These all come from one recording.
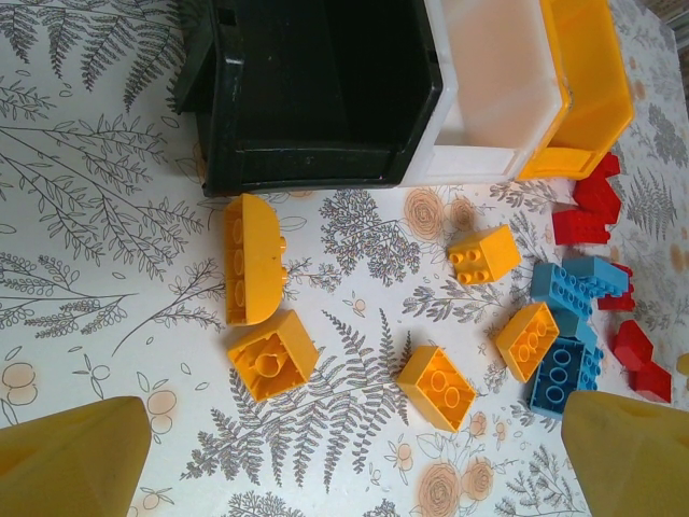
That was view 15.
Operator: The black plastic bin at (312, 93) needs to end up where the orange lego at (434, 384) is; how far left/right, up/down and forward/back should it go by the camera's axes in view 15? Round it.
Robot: Right by 8 cm, down by 19 cm, forward by 1 cm
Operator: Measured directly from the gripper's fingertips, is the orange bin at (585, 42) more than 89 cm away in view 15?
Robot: Nope
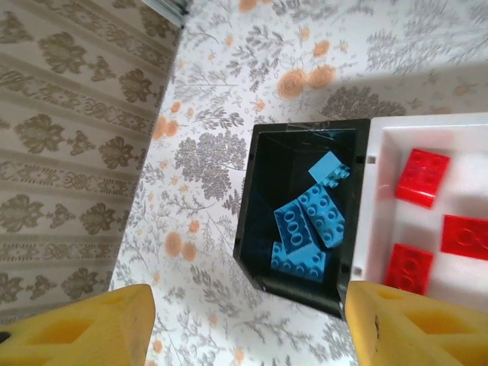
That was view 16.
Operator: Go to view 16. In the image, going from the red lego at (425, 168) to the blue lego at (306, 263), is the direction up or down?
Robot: Down
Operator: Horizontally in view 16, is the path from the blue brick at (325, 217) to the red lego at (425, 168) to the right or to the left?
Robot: Right
